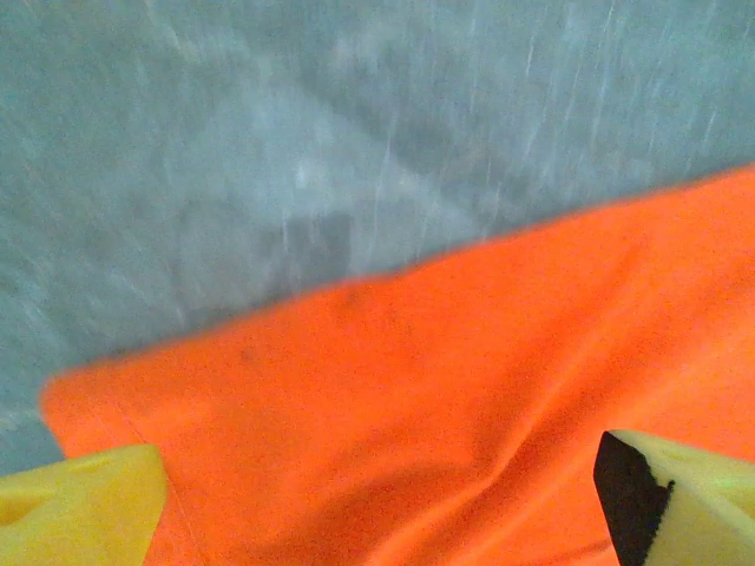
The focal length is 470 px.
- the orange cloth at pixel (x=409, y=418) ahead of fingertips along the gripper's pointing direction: 0.05 meters
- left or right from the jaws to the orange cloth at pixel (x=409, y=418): right
